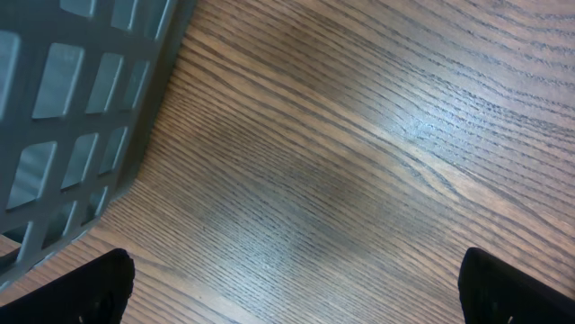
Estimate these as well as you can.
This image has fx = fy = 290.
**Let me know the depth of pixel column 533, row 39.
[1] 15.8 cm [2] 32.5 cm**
[1]

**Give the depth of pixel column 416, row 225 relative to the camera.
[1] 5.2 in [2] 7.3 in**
[2]

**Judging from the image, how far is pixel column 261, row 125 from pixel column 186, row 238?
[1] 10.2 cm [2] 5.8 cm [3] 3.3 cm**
[1]

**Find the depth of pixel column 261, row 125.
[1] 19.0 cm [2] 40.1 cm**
[1]

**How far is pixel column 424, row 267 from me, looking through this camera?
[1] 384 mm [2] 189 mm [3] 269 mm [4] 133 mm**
[2]

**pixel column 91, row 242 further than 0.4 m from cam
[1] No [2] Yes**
[1]

